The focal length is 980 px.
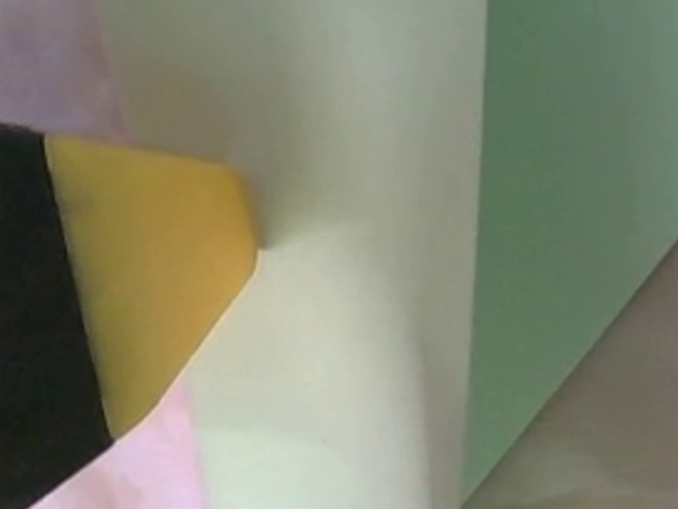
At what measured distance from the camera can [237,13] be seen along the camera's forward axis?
0.131 meters

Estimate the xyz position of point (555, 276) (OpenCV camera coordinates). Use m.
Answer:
(0.023, 0.002, 0.109)

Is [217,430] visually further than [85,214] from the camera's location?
Yes

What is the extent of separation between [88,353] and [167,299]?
0.016 metres

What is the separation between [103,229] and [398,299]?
39 mm

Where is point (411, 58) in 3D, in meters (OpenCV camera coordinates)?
(0.008, -0.023, 0.115)

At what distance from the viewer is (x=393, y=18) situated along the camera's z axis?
115 millimetres

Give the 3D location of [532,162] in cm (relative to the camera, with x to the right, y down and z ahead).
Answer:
(2.1, -1.0, 10.7)

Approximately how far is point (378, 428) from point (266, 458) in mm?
25

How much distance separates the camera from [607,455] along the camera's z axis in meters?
0.110

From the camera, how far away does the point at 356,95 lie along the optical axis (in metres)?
0.121

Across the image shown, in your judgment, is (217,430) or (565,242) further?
(217,430)

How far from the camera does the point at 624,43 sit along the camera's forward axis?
98 mm

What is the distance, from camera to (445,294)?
0.119 metres

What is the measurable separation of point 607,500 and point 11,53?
0.404 feet

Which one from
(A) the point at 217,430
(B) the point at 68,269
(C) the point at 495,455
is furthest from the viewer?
(A) the point at 217,430

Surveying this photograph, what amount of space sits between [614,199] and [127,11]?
0.263 feet

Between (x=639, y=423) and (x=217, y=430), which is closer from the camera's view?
(x=639, y=423)

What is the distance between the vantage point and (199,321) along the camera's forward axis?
12.0 centimetres

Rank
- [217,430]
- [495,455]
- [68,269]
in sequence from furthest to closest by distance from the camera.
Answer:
[217,430]
[495,455]
[68,269]

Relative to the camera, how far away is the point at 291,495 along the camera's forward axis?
0.476 feet

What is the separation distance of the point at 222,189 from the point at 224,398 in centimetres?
3.8

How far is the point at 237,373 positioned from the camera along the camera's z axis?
148mm
